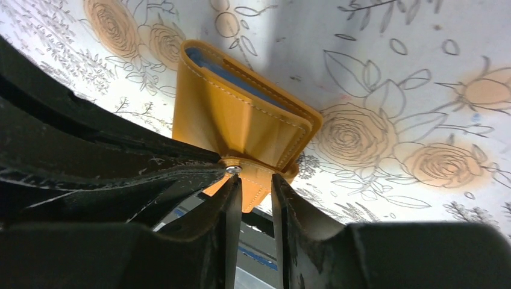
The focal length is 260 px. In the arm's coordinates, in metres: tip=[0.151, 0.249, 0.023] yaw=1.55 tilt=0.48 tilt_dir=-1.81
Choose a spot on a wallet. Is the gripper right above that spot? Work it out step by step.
Wallet: pixel (240, 118)
Where the gripper would land: (260, 174)
Error right in the picture ≈ -0.010 m
Error up in the picture ≈ 0.039 m
Picture right, in the arm's axes = (cos(yaw), sin(yaw)) = (cos(1.55), sin(1.55)) = (0.021, 1.000)
Picture up, in the arm's axes = (-sin(yaw), cos(yaw)) = (-1.000, 0.021)
Move = error right · picture right + error up · picture up = -0.010 · (0.021, 1.000) + 0.039 · (-1.000, 0.021) = (-0.039, -0.009) m
Target = tip + move = (0.151, 0.249) + (-0.039, -0.009) = (0.112, 0.240) m
Distance to move = √((-0.039)² + (-0.009)²) = 0.040 m
Lined up (within 0.02 m)? 0.040 ≥ 0.02, so no
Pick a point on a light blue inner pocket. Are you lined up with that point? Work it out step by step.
Light blue inner pocket: pixel (194, 53)
Where the gripper would land: (260, 174)
Error right in the picture ≈ -0.037 m
Error up in the picture ≈ 0.063 m
Picture right, in the arm's axes = (cos(yaw), sin(yaw)) = (cos(1.55), sin(1.55)) = (0.021, 1.000)
Picture up, in the arm's axes = (-sin(yaw), cos(yaw)) = (-1.000, 0.021)
Move = error right · picture right + error up · picture up = -0.037 · (0.021, 1.000) + 0.063 · (-1.000, 0.021) = (-0.064, -0.036) m
Target = tip + move = (0.151, 0.249) + (-0.064, -0.036) = (0.087, 0.213) m
Distance to move = √((-0.064)² + (-0.036)²) = 0.073 m
Lined up (within 0.02 m)? 0.073 ≥ 0.02, so no
